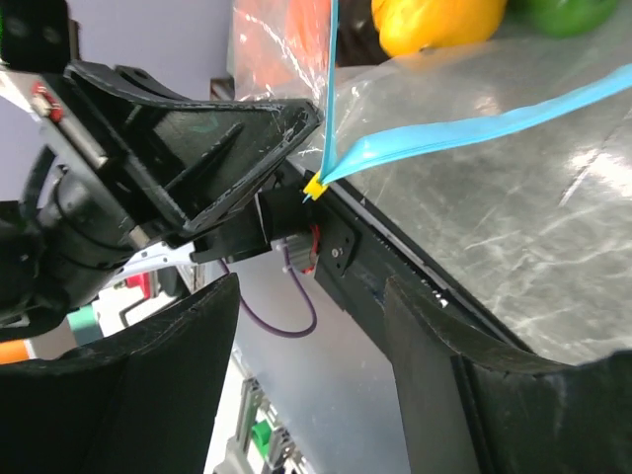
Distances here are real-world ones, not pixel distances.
A straight line from point <557, 180> to point <345, 297> would be 28 centimetres long.
Point <362, 437> lies at roughly 53 centimetres from the camera.
The distance from the camera to point <5, 118> is 49 centimetres.
Measured from the camera, the farther of point <590, 220> and point <252, 411> is point <252, 411>.
Depth-wise, of point <345, 297> and point <557, 180>, the nearer is point <557, 180>.
The range from the camera to point <111, 53> is 52 centimetres.
